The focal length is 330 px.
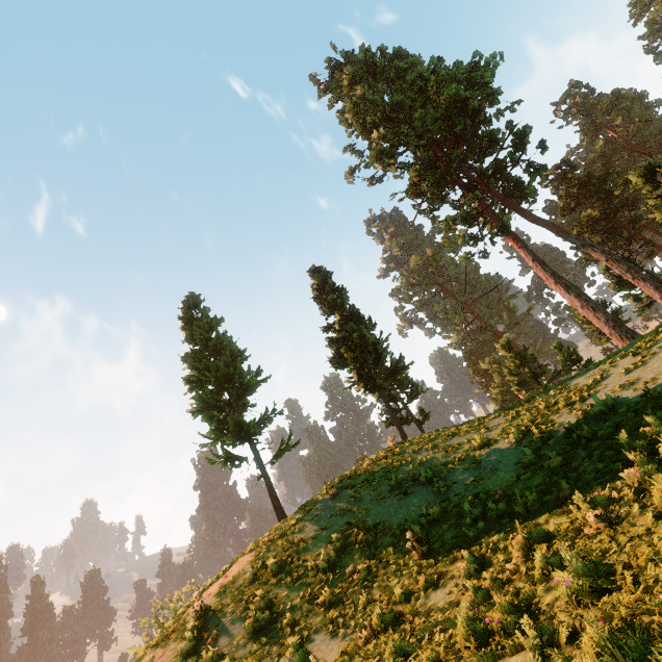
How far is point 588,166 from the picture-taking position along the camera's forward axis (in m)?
52.3

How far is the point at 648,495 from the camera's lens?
514 centimetres

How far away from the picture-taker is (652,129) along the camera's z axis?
51935 mm

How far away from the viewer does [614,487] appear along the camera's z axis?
6.18 meters

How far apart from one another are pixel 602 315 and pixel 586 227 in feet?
57.3

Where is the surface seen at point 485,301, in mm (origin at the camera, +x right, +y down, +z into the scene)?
(31784, -6121, 68611)

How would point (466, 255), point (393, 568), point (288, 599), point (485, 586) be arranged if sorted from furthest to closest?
point (466, 255) → point (288, 599) → point (393, 568) → point (485, 586)

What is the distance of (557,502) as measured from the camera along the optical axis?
7.25 meters

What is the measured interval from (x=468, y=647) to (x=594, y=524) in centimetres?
275

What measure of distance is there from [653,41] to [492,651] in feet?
261

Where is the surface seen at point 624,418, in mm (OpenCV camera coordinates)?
(7219, 2170, 8213)

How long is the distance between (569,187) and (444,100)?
23822mm

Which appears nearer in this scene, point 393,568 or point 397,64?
point 393,568

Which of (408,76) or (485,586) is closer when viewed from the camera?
(485,586)

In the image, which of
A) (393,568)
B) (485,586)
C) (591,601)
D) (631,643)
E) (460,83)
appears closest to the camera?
(631,643)

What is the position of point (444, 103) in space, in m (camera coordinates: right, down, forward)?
(8.91, -17.85, 26.07)

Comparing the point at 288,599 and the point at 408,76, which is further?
the point at 408,76

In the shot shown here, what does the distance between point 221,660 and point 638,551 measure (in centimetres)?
1004

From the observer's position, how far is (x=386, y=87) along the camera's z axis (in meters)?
30.4

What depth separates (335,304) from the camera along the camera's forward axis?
25.8 metres

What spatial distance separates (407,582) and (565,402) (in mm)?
7853

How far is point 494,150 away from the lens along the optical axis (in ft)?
90.7

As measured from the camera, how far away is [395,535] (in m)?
10.8
